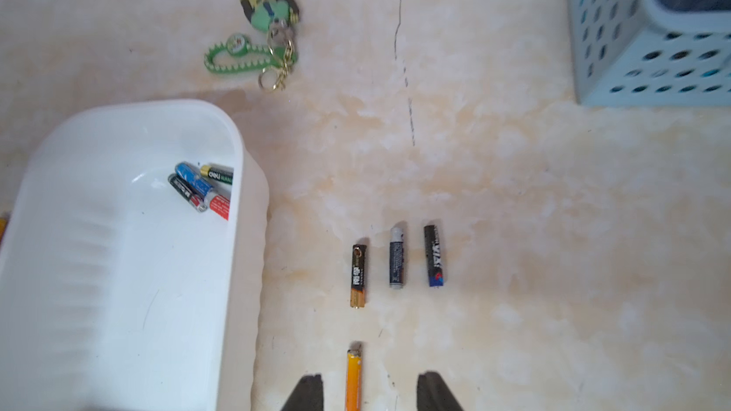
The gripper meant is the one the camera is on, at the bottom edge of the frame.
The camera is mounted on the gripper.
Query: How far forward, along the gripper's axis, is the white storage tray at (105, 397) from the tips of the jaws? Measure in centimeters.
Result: 8.6 cm
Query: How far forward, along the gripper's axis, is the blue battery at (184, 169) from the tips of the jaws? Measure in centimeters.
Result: 18.6 cm
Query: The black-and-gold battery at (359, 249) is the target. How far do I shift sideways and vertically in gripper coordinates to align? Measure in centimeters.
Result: left by 0.7 cm / down by 2.3 cm
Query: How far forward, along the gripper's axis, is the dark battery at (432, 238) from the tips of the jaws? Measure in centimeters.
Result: 13.0 cm
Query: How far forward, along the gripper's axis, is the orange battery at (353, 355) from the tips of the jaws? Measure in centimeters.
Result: 8.5 cm
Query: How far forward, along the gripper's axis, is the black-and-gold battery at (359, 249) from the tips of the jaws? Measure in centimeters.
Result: 13.0 cm
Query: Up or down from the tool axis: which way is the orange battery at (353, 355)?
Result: down
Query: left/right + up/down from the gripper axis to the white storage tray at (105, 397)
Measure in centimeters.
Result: left by 20.5 cm / down by 12.2 cm
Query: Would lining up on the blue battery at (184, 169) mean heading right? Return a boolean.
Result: false
